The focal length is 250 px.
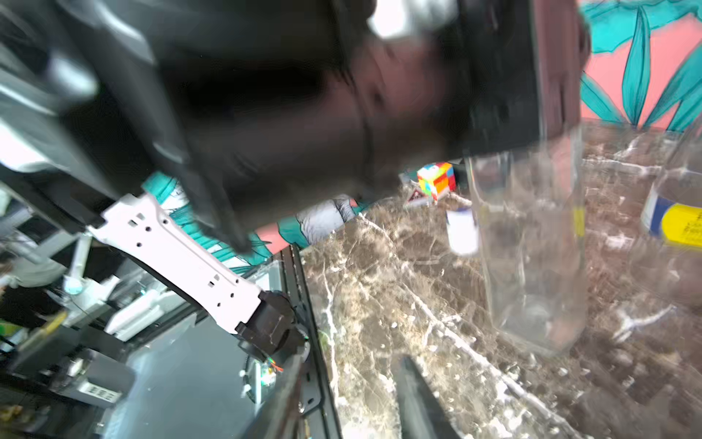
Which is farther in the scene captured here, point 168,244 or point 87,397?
point 87,397

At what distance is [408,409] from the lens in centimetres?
7.5

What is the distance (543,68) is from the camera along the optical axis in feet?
0.273

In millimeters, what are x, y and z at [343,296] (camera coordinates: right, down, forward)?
(-8, 132, 490)

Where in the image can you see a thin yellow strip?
[578, 219]

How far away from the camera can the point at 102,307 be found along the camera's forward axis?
2.988 ft

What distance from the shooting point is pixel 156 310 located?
0.719 m

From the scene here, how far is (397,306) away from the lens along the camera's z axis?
1.395ft

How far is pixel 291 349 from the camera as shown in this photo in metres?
0.399

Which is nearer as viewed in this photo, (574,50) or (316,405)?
(574,50)

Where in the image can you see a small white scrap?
[461, 230]

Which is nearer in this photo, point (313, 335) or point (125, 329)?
point (313, 335)

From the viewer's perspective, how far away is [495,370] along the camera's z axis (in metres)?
0.307

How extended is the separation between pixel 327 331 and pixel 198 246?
10.30 inches

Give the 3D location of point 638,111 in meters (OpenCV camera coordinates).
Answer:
(0.566, -0.207, 0.477)

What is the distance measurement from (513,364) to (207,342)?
0.598 m

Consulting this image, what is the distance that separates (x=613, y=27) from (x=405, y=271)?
1.862ft

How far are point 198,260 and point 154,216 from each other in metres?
0.065

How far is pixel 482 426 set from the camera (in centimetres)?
27.8
